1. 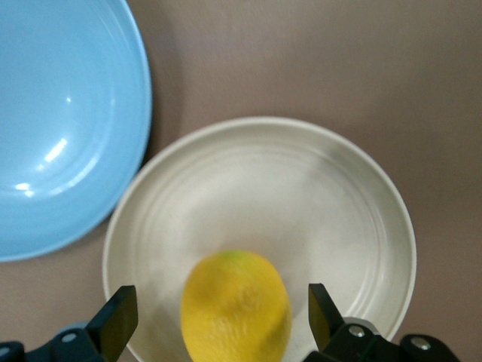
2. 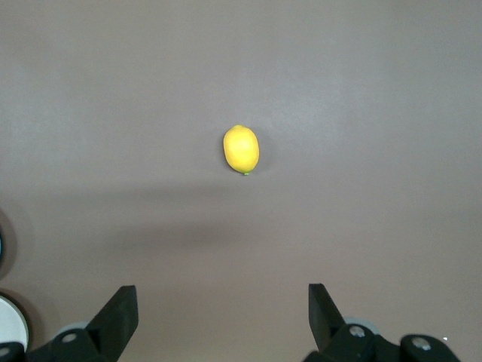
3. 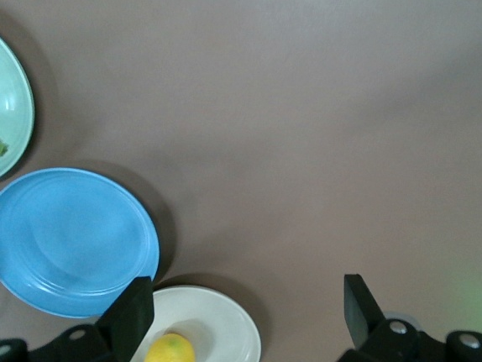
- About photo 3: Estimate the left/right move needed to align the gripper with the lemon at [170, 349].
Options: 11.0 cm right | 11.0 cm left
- 11.0 cm left
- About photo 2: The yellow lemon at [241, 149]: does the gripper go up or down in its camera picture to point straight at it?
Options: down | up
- up
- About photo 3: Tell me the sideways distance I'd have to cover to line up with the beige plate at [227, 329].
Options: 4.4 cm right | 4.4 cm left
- 4.4 cm left
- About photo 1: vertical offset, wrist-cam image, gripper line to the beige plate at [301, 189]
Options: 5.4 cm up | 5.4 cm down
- 5.4 cm up
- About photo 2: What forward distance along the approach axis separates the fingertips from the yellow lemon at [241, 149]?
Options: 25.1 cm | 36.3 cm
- 36.3 cm
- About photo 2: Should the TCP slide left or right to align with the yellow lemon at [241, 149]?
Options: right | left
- right
